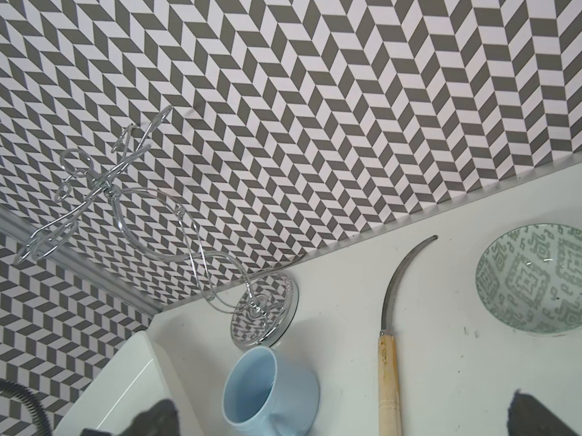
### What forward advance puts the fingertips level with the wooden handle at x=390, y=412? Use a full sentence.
The remaining forward travel before the fingers are even with the wooden handle at x=390, y=412 is 17.1 cm.

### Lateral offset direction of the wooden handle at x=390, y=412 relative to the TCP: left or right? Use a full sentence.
The lateral correction needed for the wooden handle at x=390, y=412 is to the right.

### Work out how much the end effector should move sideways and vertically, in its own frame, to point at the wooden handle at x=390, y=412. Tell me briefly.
It's 7.7 cm to the right and 24.3 cm down.

